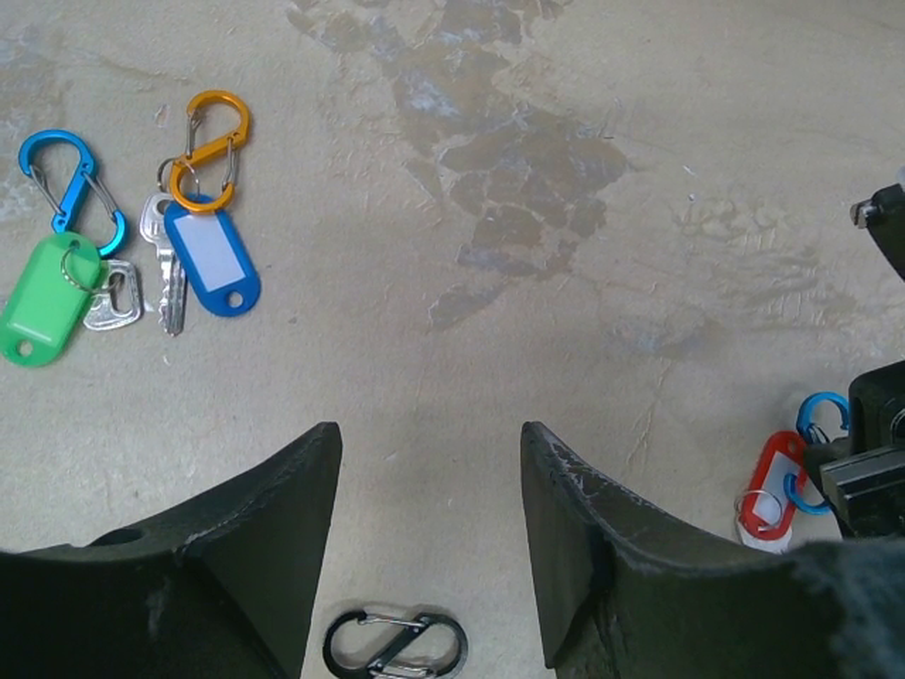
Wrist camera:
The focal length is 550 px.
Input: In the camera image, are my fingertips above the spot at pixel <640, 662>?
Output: Yes.
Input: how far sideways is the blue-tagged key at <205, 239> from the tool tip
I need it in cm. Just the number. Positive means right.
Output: -8.5
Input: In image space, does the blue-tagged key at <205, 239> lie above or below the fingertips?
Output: Above.
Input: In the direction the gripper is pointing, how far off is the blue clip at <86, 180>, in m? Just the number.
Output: 0.095
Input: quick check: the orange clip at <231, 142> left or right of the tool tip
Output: left
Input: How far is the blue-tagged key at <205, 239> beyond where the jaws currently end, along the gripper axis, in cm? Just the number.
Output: 8.3
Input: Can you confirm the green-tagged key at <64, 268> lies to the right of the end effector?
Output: No.
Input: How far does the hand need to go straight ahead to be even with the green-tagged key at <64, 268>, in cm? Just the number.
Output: 6.3
